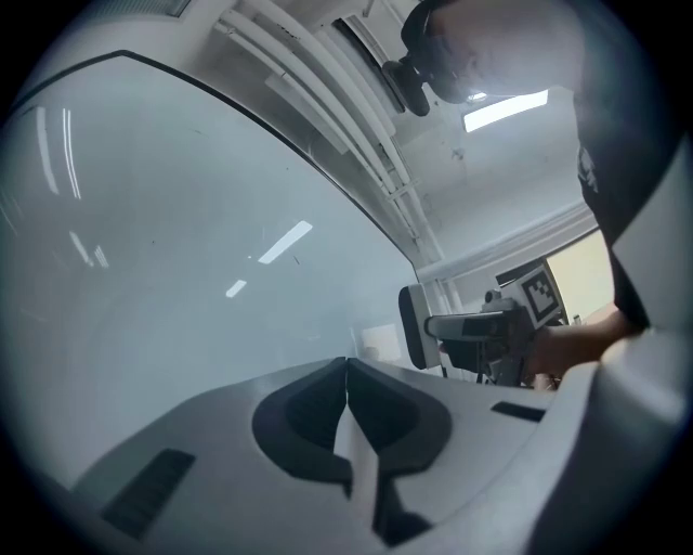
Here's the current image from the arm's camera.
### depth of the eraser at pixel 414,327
0.191 m.

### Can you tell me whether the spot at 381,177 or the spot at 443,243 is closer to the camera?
The nearer one is the spot at 381,177.

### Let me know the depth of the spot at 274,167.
It's 0.211 m away.

